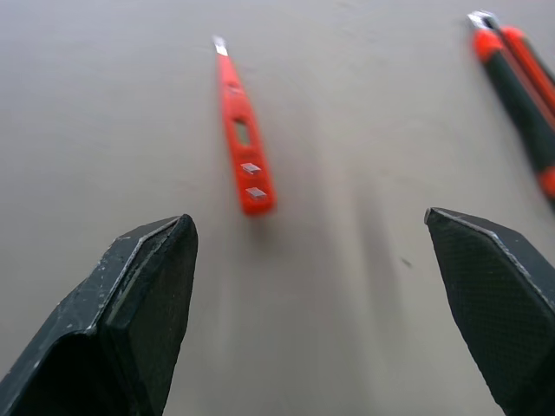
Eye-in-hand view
Operator: Depth difference? the utility knife at pixel <522, 82> vs. the point at <447, 254>.
Robot: 10.8cm more distance.
Operator: Please tell me the depth of the point at <368, 350> as seen from the camera.
Robot: 13.7cm.
Operator: Which is the far one, the point at <334, 294> or the point at <221, 118>?
Robot: Farther: the point at <221, 118>
Operator: What depth does the camera see the tester pen at pixel <244, 139> at?
Robot: Approximately 16.5cm.
Operator: How far off is the point at <388, 273> from whoever took this picture?
Robot: Looks like 15.5cm.
Operator: How much is the distance from the point at <447, 254> to the tester pen at pixel <244, 139>?
Robot: Straight line: 10.7cm.
Operator: depth of the point at <336, 250>
Robot: Somewhere near 15.8cm.
